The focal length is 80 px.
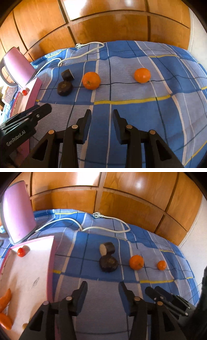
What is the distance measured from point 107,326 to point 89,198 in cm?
44.3

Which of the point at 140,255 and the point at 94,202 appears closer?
the point at 140,255

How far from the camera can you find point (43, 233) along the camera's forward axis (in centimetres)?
20.3

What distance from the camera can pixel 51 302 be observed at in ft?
0.308

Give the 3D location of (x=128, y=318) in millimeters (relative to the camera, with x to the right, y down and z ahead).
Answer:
(47, 114, 110)

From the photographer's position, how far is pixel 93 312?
0.110 metres

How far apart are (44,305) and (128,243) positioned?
10.69 inches

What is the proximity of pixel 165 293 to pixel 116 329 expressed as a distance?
12.7cm

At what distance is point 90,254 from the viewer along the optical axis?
201mm

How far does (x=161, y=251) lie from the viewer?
29.7 cm

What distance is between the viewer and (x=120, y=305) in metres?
0.128

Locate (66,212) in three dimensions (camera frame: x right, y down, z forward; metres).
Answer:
(-0.177, -0.214, 0.318)

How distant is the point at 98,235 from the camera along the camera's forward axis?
0.791 ft

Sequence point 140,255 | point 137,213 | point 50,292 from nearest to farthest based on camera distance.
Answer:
1. point 50,292
2. point 140,255
3. point 137,213

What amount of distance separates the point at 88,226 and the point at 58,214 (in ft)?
0.626

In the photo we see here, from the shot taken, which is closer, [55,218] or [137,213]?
[55,218]

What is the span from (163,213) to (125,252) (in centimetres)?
39.9

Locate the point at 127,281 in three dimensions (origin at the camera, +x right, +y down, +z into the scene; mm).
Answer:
(54, 57, 169)

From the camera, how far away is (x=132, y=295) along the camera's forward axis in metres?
0.079

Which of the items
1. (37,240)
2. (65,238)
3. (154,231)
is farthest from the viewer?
(154,231)

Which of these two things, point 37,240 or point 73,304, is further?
point 37,240

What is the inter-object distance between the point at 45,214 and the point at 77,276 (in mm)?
382

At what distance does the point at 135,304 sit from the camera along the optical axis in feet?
0.211
